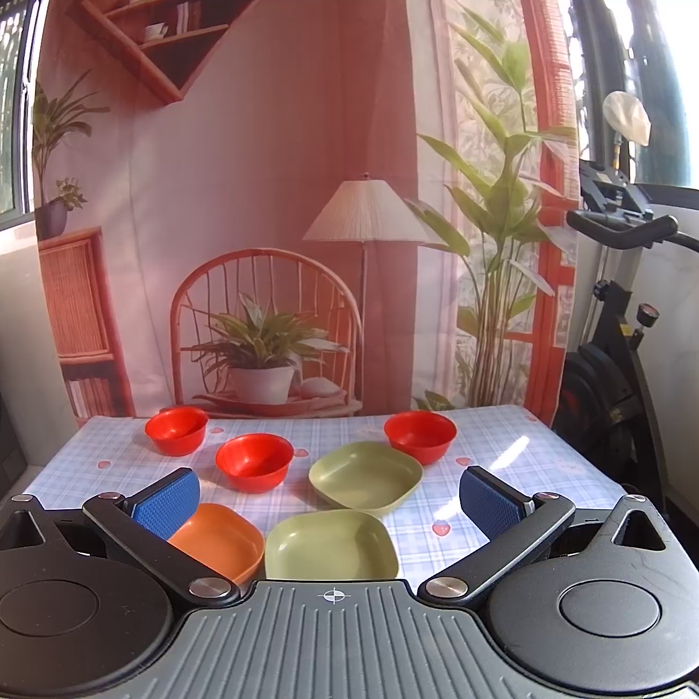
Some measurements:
width of the red bowl at column 254, row 462 in scene: 112 millimeters.
the exercise bike at column 606, row 416 compared to the red bowl at column 254, row 462, nearer: The red bowl.
closest to lens, the orange plate at column 218, row 537 or the green plate at column 367, row 476: The orange plate.
